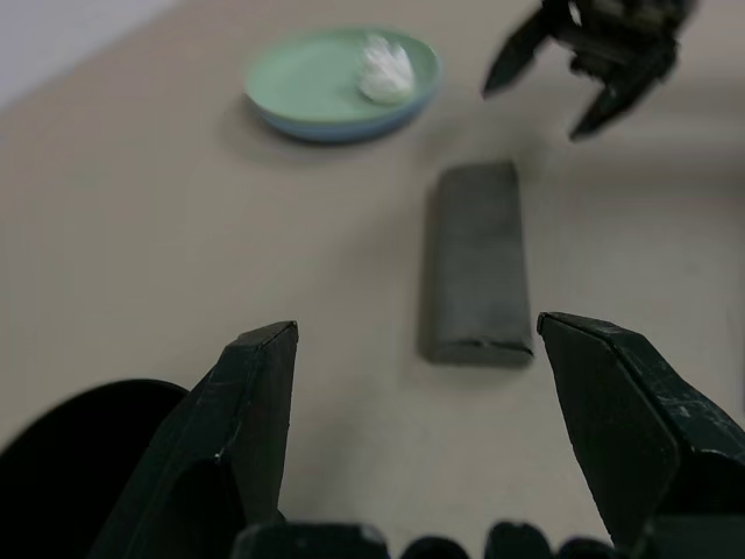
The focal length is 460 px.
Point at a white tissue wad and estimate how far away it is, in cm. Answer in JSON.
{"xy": [384, 70], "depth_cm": 41.6}
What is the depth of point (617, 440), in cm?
7.2
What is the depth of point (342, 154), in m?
0.395
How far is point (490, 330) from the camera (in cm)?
25.3
